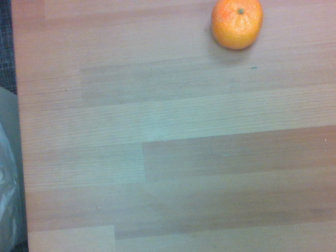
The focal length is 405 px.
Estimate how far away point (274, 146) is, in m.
0.413
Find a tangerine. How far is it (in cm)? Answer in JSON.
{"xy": [236, 24], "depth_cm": 39.1}
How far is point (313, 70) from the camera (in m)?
0.416
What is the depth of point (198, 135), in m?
0.416
